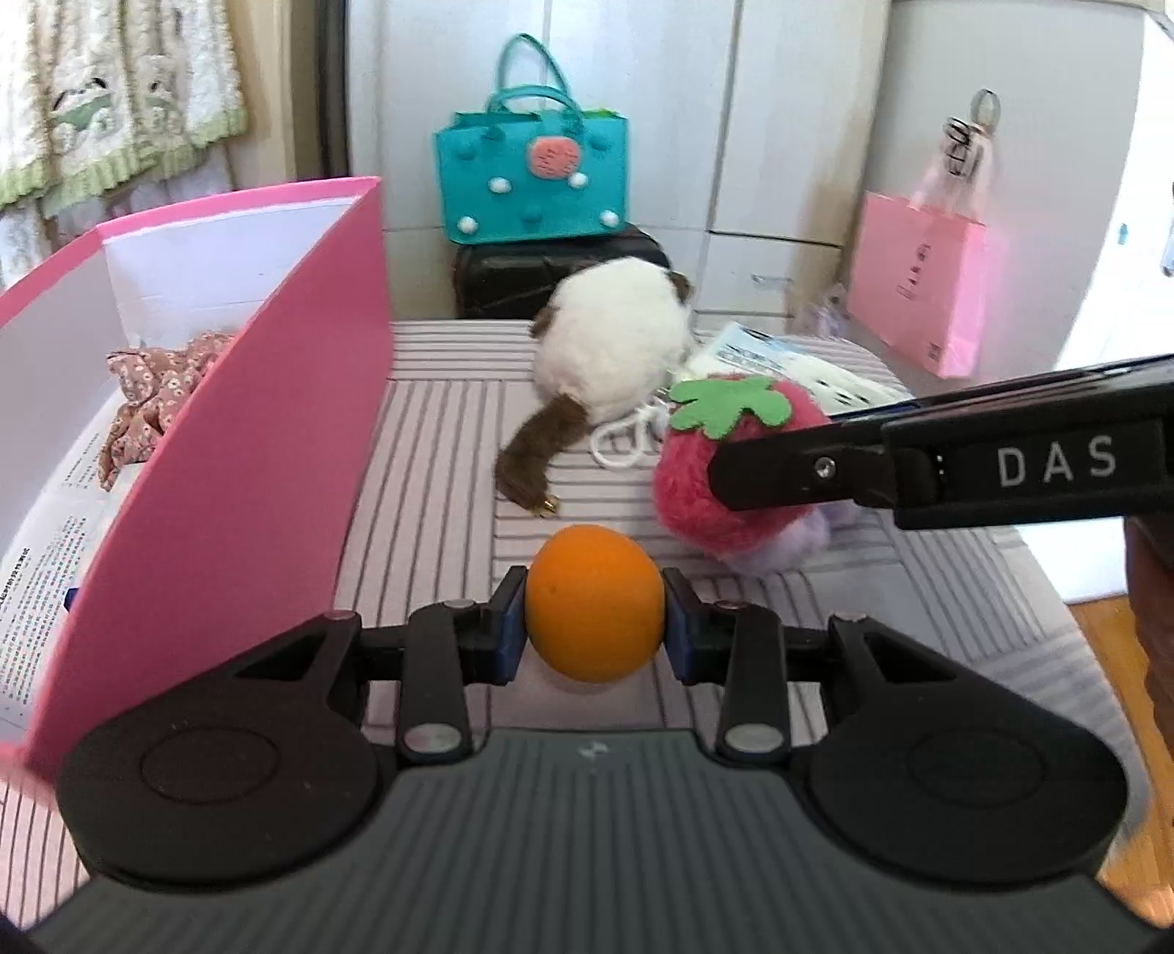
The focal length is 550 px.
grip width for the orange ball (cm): 3.4
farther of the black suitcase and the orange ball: black suitcase
